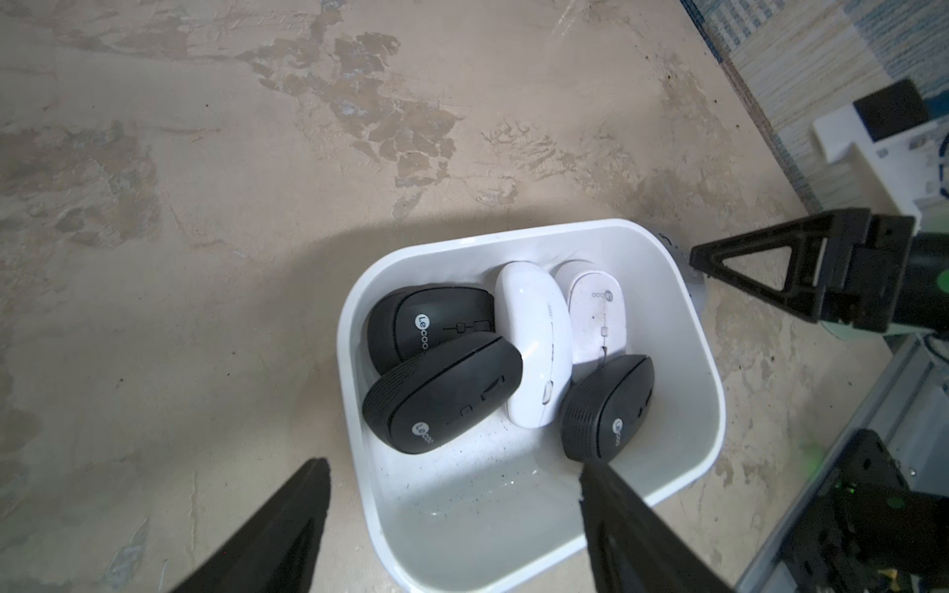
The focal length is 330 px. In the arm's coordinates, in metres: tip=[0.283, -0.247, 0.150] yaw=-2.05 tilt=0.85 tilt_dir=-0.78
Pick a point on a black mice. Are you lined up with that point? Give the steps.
Black mice: at (441, 395)
Spot straight below the gripper: (406, 446)
Error right in the image ≈ 0.014 m
Error up in the image ≈ 0.024 m
Image right, in the arm's axes = (cos(yaw), sin(yaw)) = (cos(-2.05), sin(-2.05)) = (-0.461, -0.887)
Image up, in the arm's axes = (-sin(yaw), cos(yaw)) = (0.887, -0.461)
Move = error right · image right + error up · image up = 0.014 · (-0.461, -0.887) + 0.024 · (0.887, -0.461) = (0.015, -0.023) m
Target = tip + move = (0.283, -0.247) + (0.015, -0.023) = (0.298, -0.270) m
Distance to move = √(0.015² + (-0.023)²) = 0.027 m
Lined up (within 0.02 m)? 0.027 ≥ 0.02, so no
